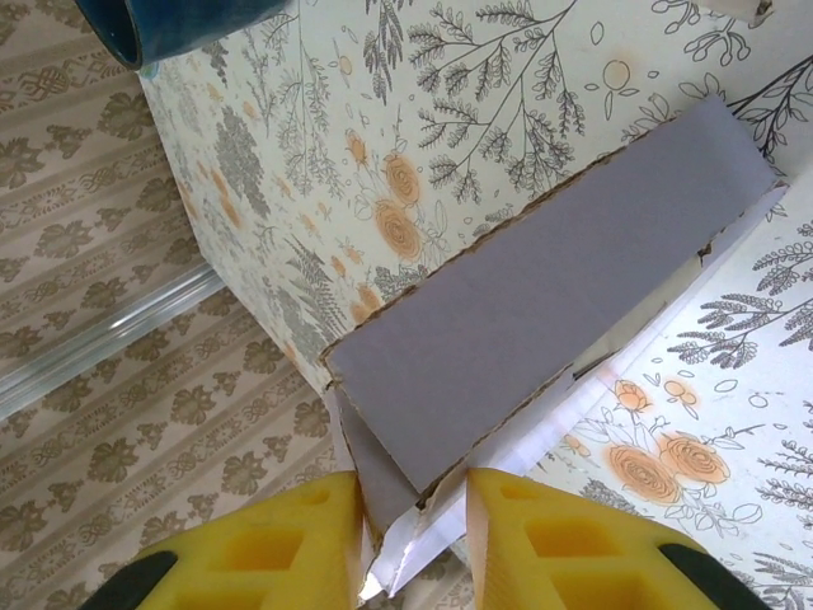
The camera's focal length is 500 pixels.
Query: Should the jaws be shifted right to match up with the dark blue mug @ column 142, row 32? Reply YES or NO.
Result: NO
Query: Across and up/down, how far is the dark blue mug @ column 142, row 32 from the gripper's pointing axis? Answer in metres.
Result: It's 0.110 m left and 0.088 m up in the gripper's frame.
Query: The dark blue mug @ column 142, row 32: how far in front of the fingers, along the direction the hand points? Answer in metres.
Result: Looks like 0.162 m.
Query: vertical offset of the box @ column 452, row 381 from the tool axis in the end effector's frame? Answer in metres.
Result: That's 0.022 m up, gripper frame.
